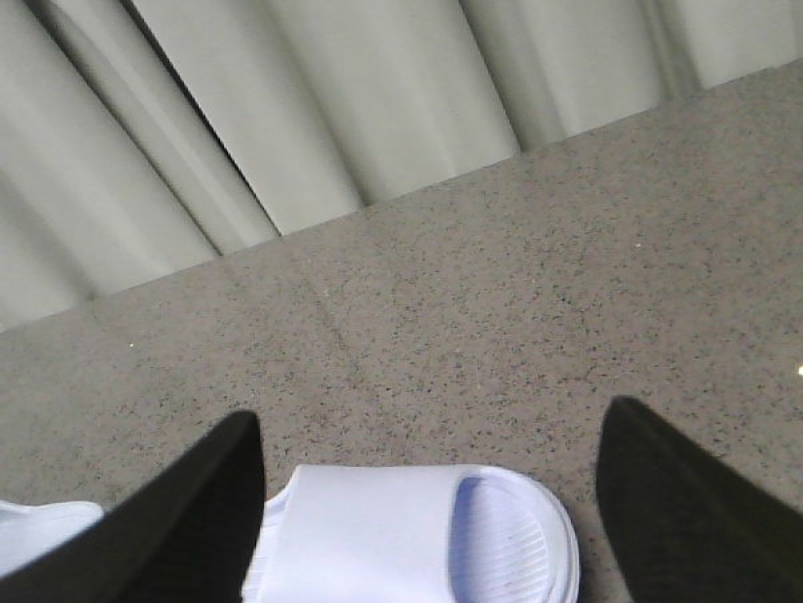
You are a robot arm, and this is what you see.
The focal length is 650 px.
Along the approach axis only, how far from the fingertips to the slipper at <402, 535>, in m?

0.121 m.

Tell me if the slipper at <402, 535> is further right than the fingers.

No.

